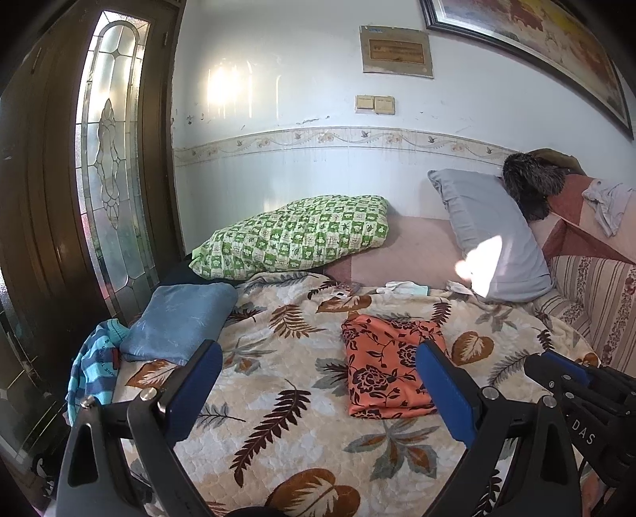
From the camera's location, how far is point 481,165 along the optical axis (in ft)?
2.785

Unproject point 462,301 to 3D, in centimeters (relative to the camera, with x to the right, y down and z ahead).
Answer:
(49.0, 9.3, 71.3)

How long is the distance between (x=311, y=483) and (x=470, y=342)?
0.522 m

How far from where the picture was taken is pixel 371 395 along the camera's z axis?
0.366 m

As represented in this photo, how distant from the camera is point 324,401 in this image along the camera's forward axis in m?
0.414

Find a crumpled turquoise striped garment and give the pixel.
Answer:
(95,366)

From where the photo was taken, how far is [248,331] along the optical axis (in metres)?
0.598

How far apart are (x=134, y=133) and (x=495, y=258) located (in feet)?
5.073

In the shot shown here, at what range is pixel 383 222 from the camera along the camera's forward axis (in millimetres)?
754

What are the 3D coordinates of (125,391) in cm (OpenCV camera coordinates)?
(-41.9, 25.6, 36.2)

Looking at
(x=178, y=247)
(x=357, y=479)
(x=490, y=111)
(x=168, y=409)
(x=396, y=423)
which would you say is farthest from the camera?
(x=178, y=247)

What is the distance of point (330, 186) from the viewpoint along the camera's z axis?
1048mm

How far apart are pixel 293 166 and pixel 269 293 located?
619 mm

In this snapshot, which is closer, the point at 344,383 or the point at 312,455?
the point at 312,455

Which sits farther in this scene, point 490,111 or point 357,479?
point 490,111

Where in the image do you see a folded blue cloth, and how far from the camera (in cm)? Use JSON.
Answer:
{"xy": [179, 322], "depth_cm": 53.2}

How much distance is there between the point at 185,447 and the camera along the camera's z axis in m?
0.291

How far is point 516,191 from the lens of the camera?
0.737 m

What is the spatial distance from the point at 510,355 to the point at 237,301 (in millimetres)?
803
